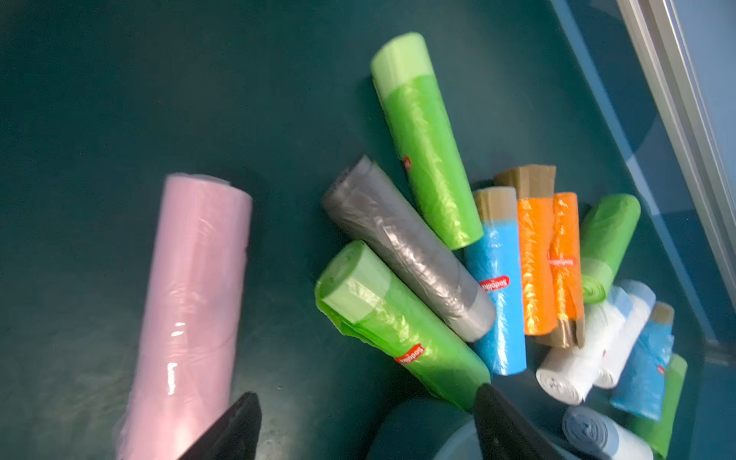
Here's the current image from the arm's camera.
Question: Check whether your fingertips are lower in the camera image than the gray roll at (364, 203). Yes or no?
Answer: yes

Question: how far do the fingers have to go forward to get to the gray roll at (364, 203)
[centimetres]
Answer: 8.4

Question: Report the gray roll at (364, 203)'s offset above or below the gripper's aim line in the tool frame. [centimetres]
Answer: up by 4.0

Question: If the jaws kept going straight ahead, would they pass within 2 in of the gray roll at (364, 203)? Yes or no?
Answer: yes

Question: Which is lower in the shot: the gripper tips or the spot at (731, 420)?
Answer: the spot at (731, 420)

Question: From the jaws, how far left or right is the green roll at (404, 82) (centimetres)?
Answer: right by 2.8

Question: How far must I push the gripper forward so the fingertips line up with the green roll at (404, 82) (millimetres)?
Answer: 142

